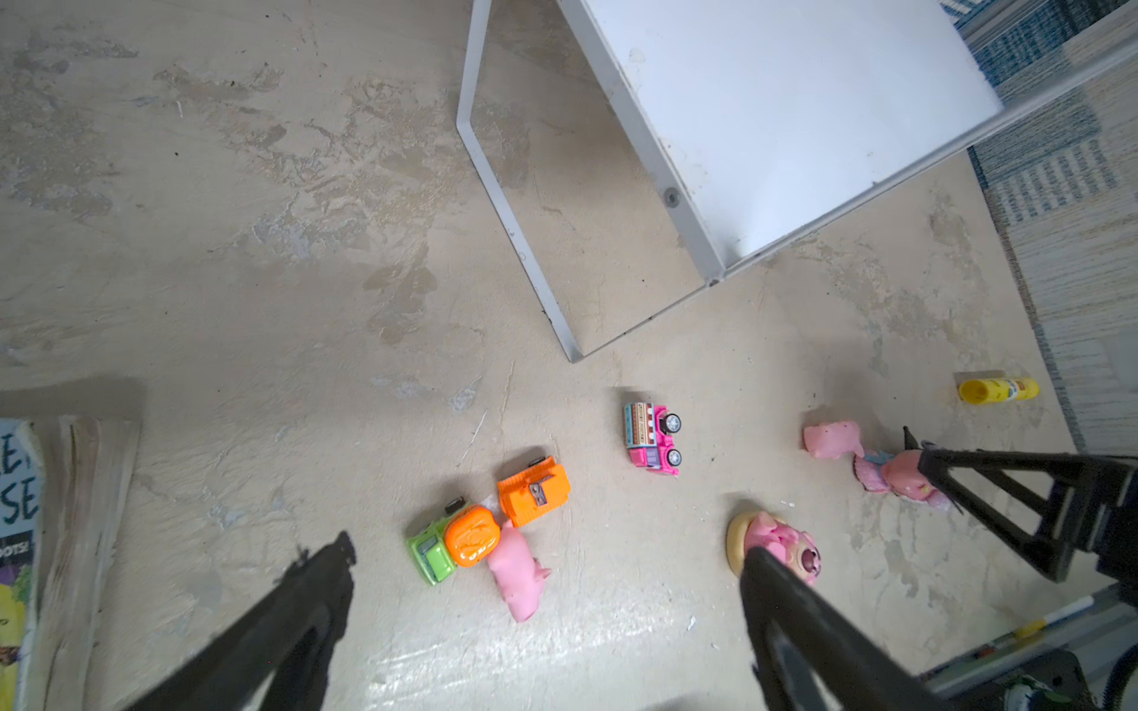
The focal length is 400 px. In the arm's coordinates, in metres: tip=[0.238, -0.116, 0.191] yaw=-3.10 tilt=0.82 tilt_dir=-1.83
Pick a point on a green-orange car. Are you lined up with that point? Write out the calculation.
Green-orange car: at (452, 541)
Going straight down, the gripper lands at: (463, 519)
Error right in the image ≈ -0.005 m
Error up in the image ≈ -0.010 m
Image right, in the arm's axes = (cos(yaw), sin(yaw)) = (cos(-3.10), sin(-3.10)) = (-0.999, -0.042)
Image up, in the arm's axes = (-sin(yaw), cos(yaw)) = (0.042, -0.999)
Move = error right * image right + error up * image up = -0.005 * (-0.999, -0.042) + (-0.010) * (0.042, -0.999) = (0.005, 0.010) m
Target = tip + move = (0.238, -0.116) + (0.005, 0.010) = (0.243, -0.106) m
Length of the move = sqrt(0.005^2 + 0.010^2) = 0.011 m
Lined up (within 0.02 m)? 0.011 < 0.02, so yes
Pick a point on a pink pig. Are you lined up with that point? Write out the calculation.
Pink pig: at (517, 575)
Going straight down, the gripper lands at: (463, 519)
Error right in the image ≈ 0.033 m
Error up in the image ≈ -0.029 m
Image right, in the arm's axes = (cos(yaw), sin(yaw)) = (cos(-3.10), sin(-3.10)) = (-0.999, -0.042)
Image up, in the arm's axes = (-sin(yaw), cos(yaw)) = (0.042, -0.999)
Move = error right * image right + error up * image up = 0.033 * (-0.999, -0.042) + (-0.029) * (0.042, -0.999) = (-0.034, 0.028) m
Target = tip + move = (0.238, -0.116) + (-0.034, 0.028) = (0.204, -0.088) m
Length of the move = sqrt((-0.034)^2 + 0.028^2) = 0.044 m
Lined up (within 0.02 m)? 0.044 >= 0.02, so no
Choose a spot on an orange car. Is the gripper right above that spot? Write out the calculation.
Orange car: at (532, 490)
Going straight down, the gripper lands at: (463, 519)
Error right in the image ≈ 0.042 m
Error up in the image ≈ 0.014 m
Image right, in the arm's axes = (cos(yaw), sin(yaw)) = (cos(-3.10), sin(-3.10)) = (-0.999, -0.042)
Image up, in the arm's axes = (-sin(yaw), cos(yaw)) = (0.042, -0.999)
Move = error right * image right + error up * image up = 0.042 * (-0.999, -0.042) + 0.014 * (0.042, -0.999) = (-0.041, -0.016) m
Target = tip + move = (0.238, -0.116) + (-0.041, -0.016) = (0.197, -0.132) m
Length of the move = sqrt((-0.041)^2 + (-0.016)^2) = 0.044 m
Lined up (within 0.02 m)? 0.044 >= 0.02, so no
